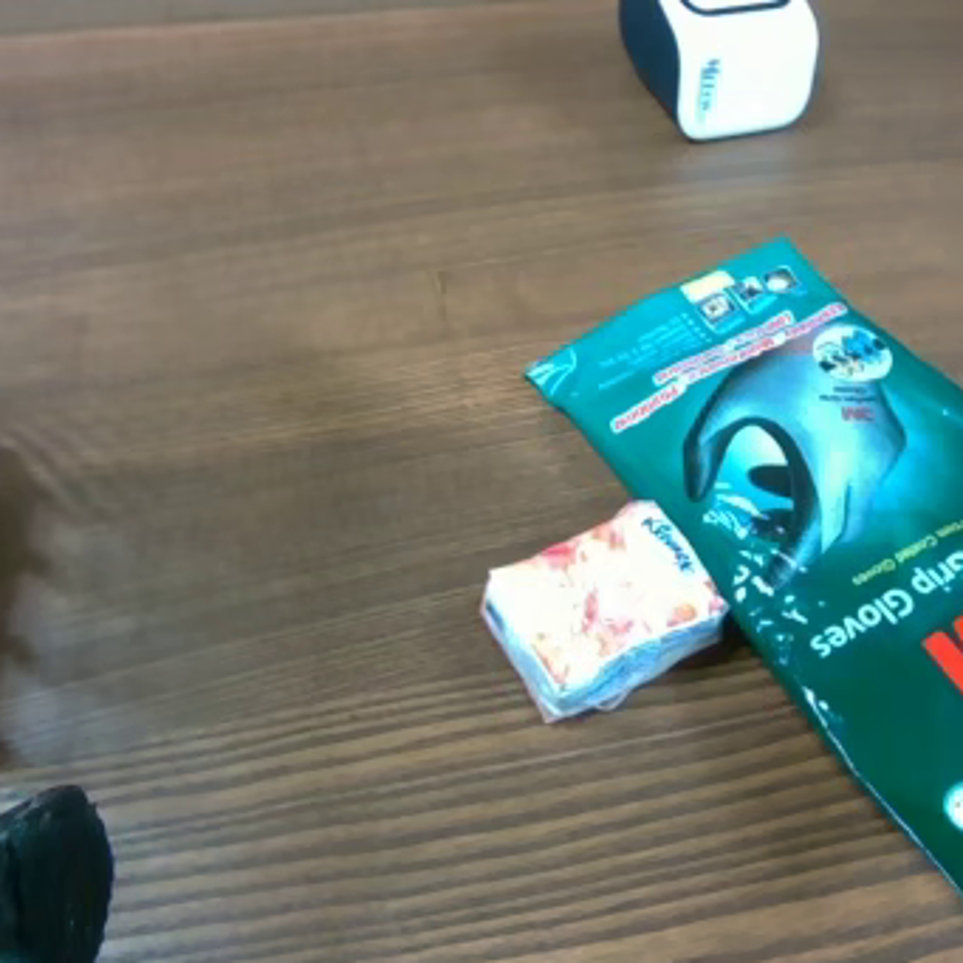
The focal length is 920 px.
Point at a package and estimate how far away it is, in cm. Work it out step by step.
Position in the image: (602, 608)
Edges: (514, 663), (692, 553)
Apparent size = sqrt((692 - 514)^2 + (663 - 553)^2) = 209 px
Physical size ≈ 7.2 cm
Distance = focal length * physical size / apparent size = 920 * 7.2 / 209 = 31.7 cm
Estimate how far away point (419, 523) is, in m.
0.358
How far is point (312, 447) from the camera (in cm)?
37.8
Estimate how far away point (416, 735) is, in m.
0.306
